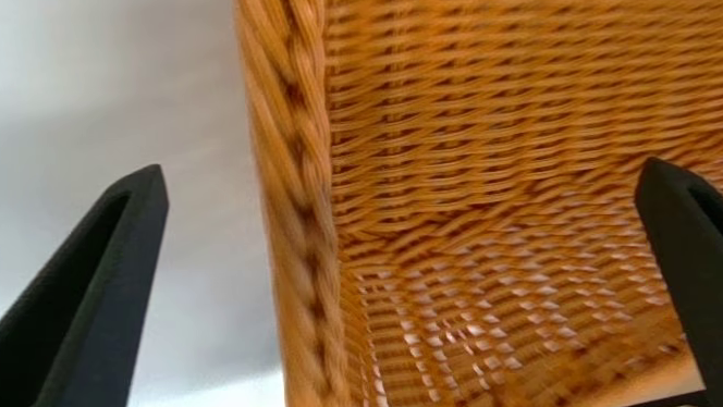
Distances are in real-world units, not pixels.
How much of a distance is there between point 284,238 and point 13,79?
90mm

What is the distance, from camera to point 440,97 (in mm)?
244

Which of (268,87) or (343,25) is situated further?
(343,25)

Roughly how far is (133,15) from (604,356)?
18.2cm

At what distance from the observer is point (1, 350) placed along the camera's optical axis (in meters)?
0.082

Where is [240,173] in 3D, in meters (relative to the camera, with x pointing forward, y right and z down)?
(0.233, -0.040, -0.010)

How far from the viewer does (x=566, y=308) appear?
0.248 metres

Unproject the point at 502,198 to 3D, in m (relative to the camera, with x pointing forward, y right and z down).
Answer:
(0.277, 0.055, -0.002)

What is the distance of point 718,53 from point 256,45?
0.227 meters

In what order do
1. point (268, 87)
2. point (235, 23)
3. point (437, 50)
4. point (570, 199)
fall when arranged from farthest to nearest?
point (570, 199) > point (437, 50) > point (235, 23) > point (268, 87)

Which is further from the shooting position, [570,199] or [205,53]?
[570,199]

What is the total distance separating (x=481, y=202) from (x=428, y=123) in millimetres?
46

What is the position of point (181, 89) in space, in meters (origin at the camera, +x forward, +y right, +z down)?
(0.212, -0.054, -0.034)

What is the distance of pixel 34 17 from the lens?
0.186m

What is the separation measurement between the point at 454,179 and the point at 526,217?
0.038 meters

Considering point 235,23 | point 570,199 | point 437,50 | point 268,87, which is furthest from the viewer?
point 570,199

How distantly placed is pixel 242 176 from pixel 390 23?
2.73 inches

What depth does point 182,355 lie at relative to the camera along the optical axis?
0.256 meters

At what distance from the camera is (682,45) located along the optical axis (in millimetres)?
285

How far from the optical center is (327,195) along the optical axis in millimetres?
165

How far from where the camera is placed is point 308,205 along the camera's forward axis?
0.163 m

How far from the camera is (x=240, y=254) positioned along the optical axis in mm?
248
